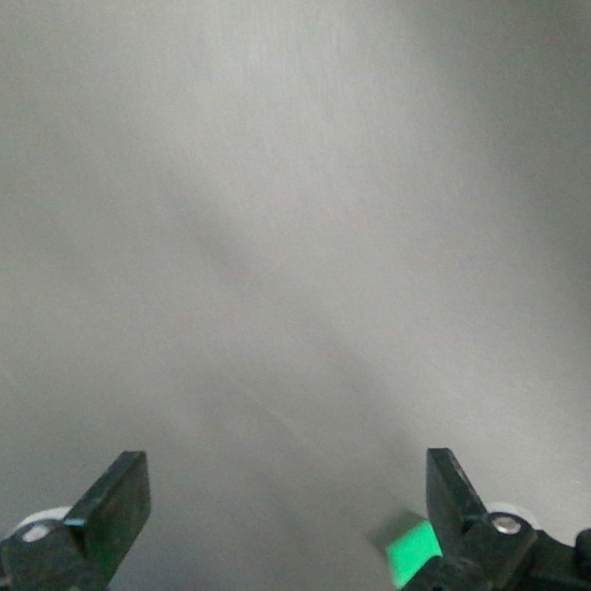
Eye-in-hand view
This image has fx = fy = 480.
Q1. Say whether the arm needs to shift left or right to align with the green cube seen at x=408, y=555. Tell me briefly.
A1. Right, as far as I can tell.

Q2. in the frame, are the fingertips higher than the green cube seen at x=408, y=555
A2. Yes.

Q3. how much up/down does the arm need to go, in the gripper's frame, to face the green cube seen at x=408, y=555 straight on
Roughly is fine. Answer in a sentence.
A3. Go 13 cm down.

